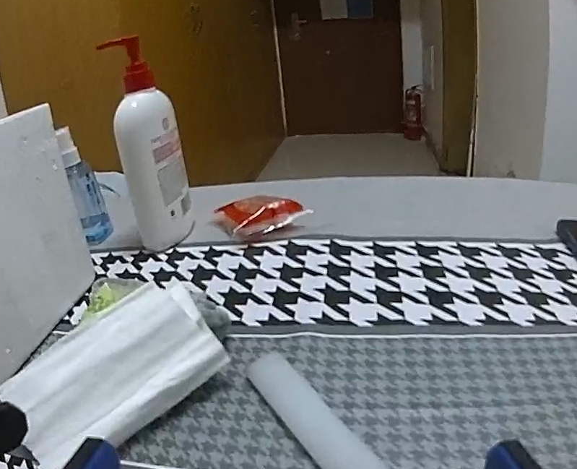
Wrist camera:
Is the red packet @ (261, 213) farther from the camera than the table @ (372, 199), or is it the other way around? Comparing how far the red packet @ (261, 213) and the table @ (372, 199) are from the camera, the farther is the table.
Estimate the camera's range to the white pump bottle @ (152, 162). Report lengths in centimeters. The distance from the camera to the white pump bottle @ (152, 162) is 36.8 cm.
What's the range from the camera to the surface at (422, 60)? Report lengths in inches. In this image, the depth of the surface at (422, 60) is roughly 135.6 in.
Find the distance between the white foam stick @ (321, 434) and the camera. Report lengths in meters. The range from the camera to the white foam stick @ (321, 434) is 0.185 m.
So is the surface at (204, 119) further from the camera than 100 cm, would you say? Yep
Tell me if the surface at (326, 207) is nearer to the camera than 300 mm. Nope
